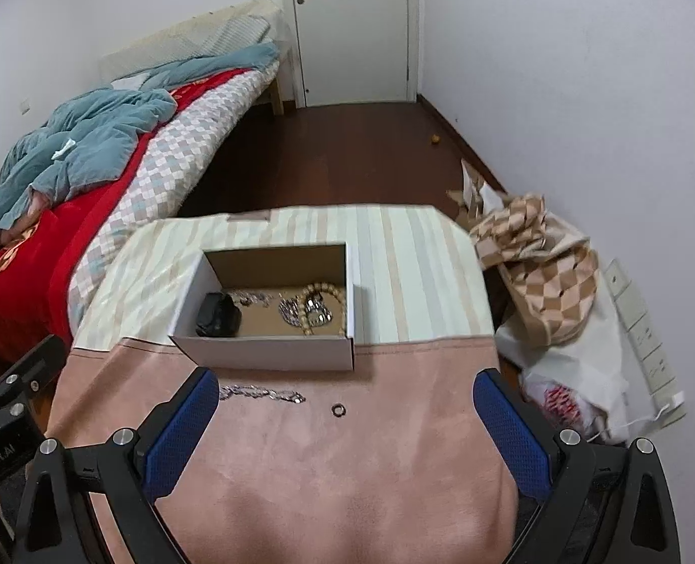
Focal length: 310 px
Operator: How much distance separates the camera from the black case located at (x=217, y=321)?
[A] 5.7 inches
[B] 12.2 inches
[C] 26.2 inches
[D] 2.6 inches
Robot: B
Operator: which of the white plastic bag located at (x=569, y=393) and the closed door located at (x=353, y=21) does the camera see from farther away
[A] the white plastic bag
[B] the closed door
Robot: B
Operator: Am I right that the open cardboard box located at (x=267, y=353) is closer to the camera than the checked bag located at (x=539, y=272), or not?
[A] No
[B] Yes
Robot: B
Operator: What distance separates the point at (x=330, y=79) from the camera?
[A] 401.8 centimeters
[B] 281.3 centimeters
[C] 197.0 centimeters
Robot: C
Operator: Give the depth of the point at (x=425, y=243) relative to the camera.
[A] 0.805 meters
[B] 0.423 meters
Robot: B
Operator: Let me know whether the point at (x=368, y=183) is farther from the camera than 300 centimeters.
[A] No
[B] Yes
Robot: A
